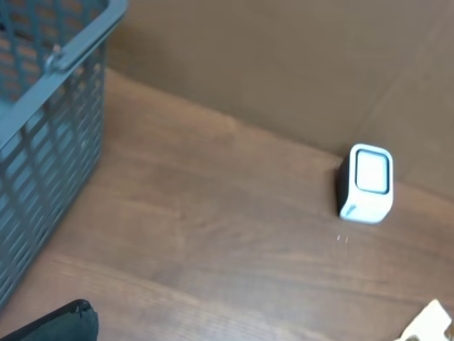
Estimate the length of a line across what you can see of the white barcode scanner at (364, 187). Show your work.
Actual size ≈ 14.7 cm
Endpoints: (364, 144), (364, 222)
Size in the image = 222 − 144 = 78 px
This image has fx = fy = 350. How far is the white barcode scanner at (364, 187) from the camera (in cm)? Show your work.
Depth = focal length × actual size ÷ size in the image = 350 × 14.7 ÷ 78 = 66.0 cm
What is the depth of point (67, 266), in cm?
47.4
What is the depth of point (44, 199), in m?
0.40
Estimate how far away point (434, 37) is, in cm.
54.4
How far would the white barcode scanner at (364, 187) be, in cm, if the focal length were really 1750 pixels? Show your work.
Depth = focal length × actual size ÷ size in the image = 1750 × 14.7 ÷ 78 = 329.8 cm
